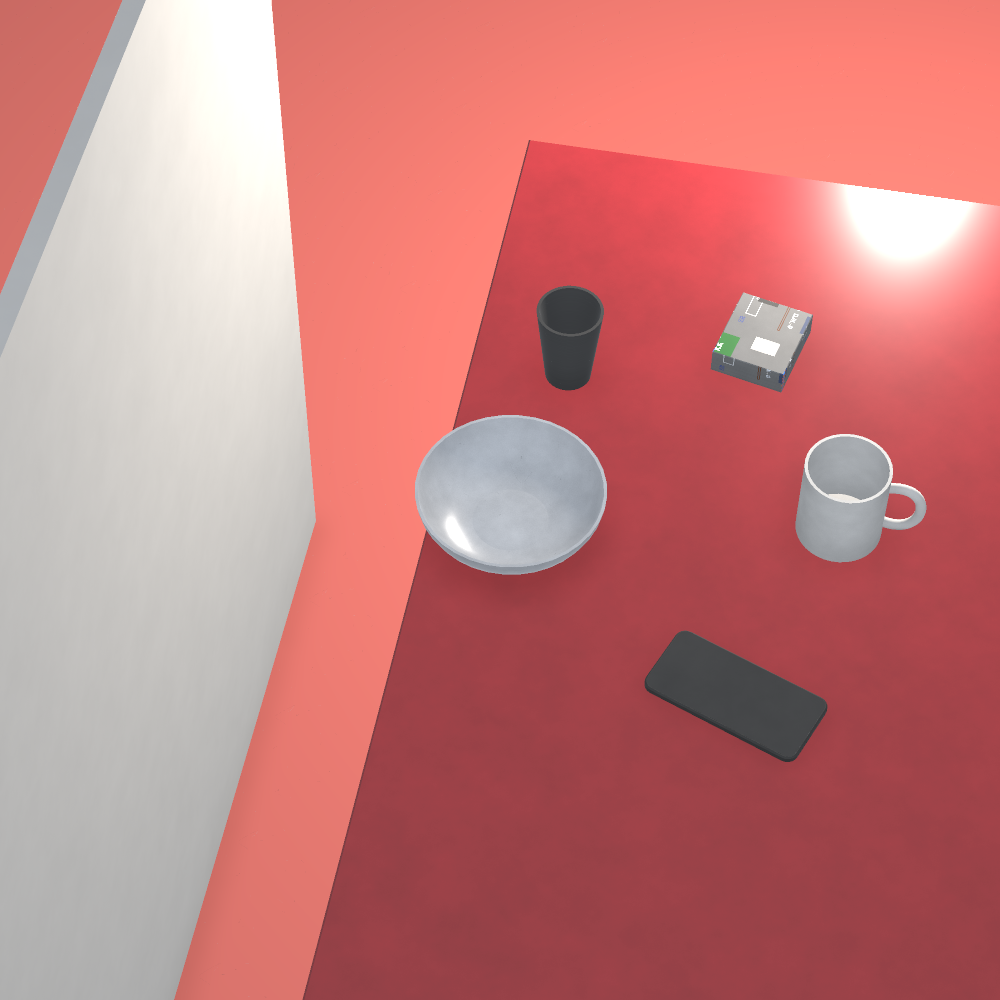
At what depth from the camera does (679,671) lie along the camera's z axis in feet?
7.879

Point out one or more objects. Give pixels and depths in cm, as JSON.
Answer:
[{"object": "bowl", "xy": [510, 494], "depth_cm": 253.1}, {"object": "mug", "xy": [849, 498], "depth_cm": 252.9}]

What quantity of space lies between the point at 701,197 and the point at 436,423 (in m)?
0.882

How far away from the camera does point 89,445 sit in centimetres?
232.7

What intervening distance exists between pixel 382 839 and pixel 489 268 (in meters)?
1.584

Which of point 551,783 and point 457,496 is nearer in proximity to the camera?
point 551,783

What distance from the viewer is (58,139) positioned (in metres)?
3.908

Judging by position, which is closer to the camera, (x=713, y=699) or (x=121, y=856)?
(x=713, y=699)

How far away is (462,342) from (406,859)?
1478 millimetres

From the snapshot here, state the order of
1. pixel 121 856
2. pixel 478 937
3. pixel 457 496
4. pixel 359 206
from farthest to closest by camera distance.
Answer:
pixel 359 206 > pixel 121 856 > pixel 457 496 > pixel 478 937

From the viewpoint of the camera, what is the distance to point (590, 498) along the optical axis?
250.1cm

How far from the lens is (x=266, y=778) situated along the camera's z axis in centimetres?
323.5

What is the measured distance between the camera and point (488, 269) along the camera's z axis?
147.72 inches

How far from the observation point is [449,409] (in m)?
3.594

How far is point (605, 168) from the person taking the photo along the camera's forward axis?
2.803 m

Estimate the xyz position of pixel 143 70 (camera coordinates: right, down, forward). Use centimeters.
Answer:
(-31.4, -37.8, 231.3)

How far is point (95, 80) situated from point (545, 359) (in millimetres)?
577

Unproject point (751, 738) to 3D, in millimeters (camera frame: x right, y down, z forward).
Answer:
(226, 214, 2358)
